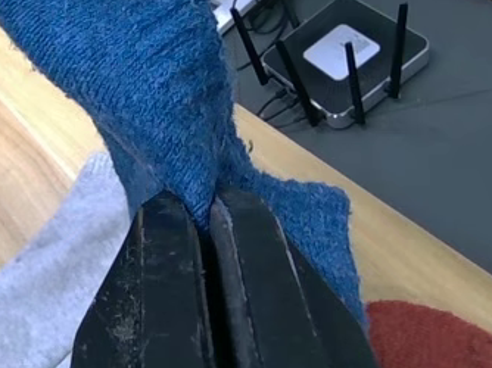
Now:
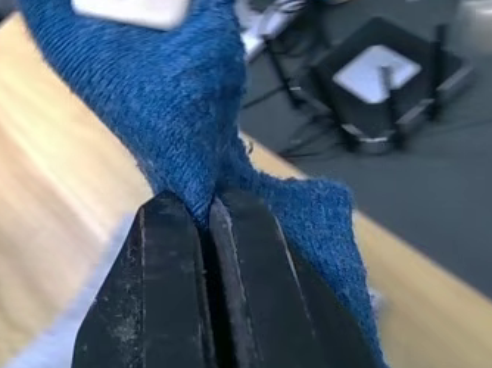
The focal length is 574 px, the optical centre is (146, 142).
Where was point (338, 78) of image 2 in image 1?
[305, 56]
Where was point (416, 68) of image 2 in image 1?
[376, 47]
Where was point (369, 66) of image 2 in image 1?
[334, 45]
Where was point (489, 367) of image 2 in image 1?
[408, 276]
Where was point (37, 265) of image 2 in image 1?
[7, 200]
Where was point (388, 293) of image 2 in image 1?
hidden
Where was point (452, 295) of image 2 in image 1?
[381, 217]
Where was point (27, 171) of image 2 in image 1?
out of view
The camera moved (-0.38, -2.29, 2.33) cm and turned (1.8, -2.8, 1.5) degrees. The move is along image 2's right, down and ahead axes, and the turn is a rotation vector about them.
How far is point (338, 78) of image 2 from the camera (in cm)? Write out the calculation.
Match in image 1: (305, 56)
Lens distortion: small
Corrected for the turn = (305, 56) rotated by (-1.8, 2.8, -1.5) degrees = (333, 69)
Parallax in y = 69 - 78 = -9 px, too small to triangulate
Depth by eye ~ 105.4 cm
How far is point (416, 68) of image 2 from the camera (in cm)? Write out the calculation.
Match in image 1: (376, 47)
Lens distortion: small
Corrected for the turn = (376, 47) rotated by (-1.8, 2.8, -1.5) degrees = (406, 57)
Parallax in y = 57 - 68 = -11 px
Pixels from centre = 57 - 142 = -85 px
Depth = (focal length * move down - pixels from centre * move ahead) / parallax = (574 * (-2.29) - (-85) * 2.33) / (-11) = (-1314.46 - (-198.05)) / (-11) = -1116.41 / (-11) = 101.5 cm
